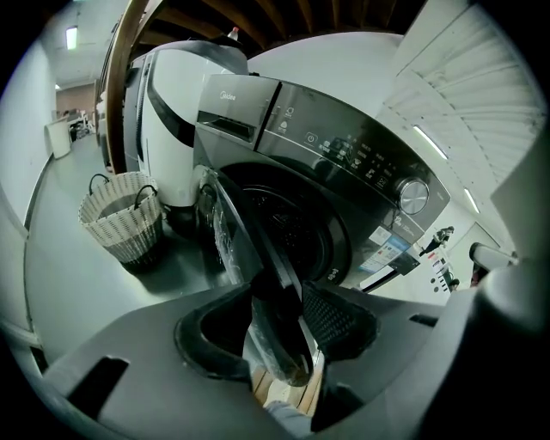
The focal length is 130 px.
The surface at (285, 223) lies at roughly 30.5 cm from the camera.
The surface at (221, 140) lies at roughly 24.5 cm from the camera.
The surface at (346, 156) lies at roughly 17.7 cm from the camera.
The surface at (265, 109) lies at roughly 18.1 cm from the camera.
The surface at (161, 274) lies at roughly 55.8 cm from the camera.
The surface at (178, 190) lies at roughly 57.2 cm from the camera.
